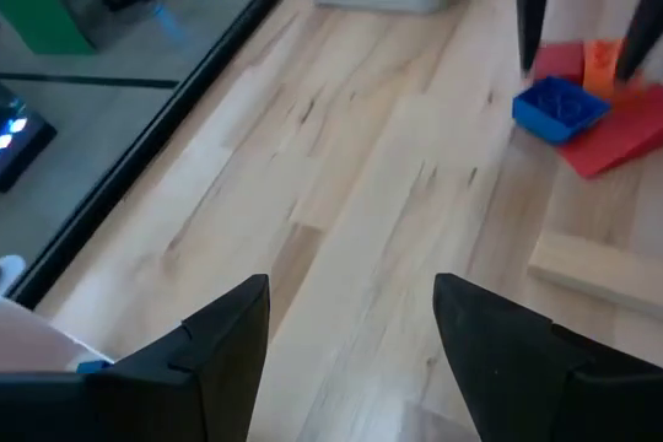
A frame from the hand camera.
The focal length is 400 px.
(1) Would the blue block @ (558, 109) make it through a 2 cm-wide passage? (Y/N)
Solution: N.
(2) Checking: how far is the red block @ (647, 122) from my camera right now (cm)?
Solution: 23.4 cm.
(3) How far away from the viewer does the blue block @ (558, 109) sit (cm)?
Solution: 25.6 cm.
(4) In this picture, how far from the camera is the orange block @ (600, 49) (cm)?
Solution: 26.8 cm.
